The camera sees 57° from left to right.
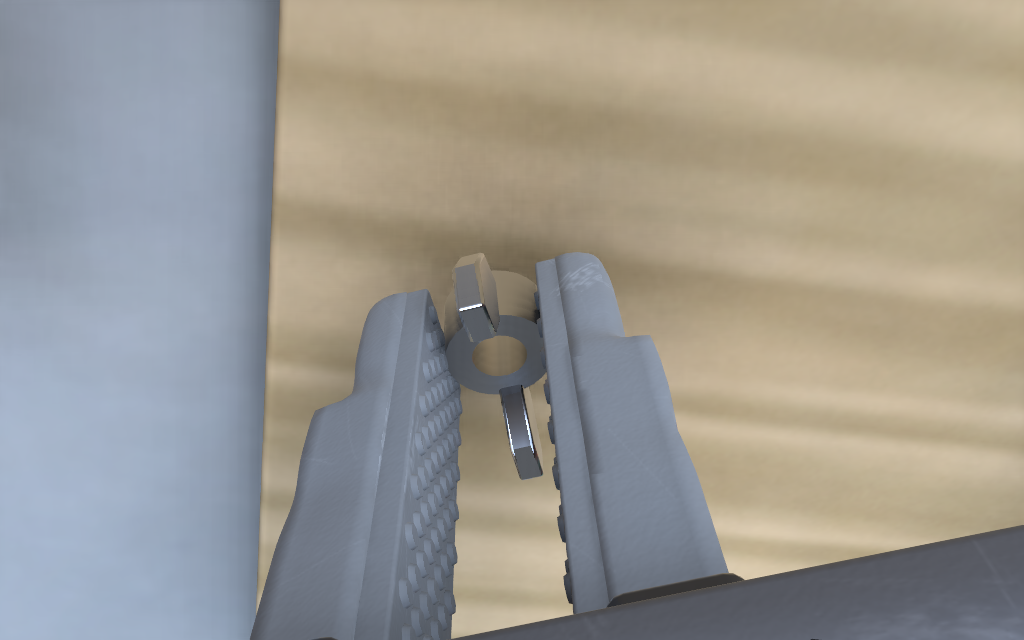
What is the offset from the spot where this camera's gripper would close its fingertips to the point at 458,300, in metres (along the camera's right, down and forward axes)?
(-0.005, -0.004, -0.024)

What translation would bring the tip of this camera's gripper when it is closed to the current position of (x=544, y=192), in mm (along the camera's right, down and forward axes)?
(8, -22, 3)

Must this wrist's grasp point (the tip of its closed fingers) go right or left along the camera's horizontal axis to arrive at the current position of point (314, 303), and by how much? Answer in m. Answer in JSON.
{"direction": "left", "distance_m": 0.033}

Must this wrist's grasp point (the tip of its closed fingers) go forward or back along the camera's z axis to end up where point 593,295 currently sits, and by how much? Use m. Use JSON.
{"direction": "back", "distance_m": 0.021}

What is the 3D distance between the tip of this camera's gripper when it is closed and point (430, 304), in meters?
0.012

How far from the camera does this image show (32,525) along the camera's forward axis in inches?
8.67

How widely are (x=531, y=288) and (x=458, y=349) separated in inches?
0.62

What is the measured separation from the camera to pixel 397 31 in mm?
136

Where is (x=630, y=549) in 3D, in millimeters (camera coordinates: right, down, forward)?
(11, 21, 86)

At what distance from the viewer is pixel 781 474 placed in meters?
0.207

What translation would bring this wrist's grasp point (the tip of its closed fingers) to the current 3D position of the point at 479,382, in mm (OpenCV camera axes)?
(-3, 9, -1)

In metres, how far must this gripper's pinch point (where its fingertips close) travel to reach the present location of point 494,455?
0.052

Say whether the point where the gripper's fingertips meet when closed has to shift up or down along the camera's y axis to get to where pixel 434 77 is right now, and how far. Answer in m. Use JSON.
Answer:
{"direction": "up", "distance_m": 0.038}

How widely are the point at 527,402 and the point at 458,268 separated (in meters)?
0.031

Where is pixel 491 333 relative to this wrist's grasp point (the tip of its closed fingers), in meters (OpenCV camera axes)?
(0.000, 0.001, -0.020)

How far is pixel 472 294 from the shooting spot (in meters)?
0.129

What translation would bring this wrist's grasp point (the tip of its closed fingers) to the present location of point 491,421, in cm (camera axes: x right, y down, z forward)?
(-0.2, 2.0, 3.8)

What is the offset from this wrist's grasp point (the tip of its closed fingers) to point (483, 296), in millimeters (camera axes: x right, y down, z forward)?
(-1, -4, -24)

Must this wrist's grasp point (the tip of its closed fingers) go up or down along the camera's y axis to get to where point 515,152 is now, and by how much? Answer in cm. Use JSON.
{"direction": "up", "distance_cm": 2.8}

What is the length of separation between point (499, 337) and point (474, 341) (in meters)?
0.025
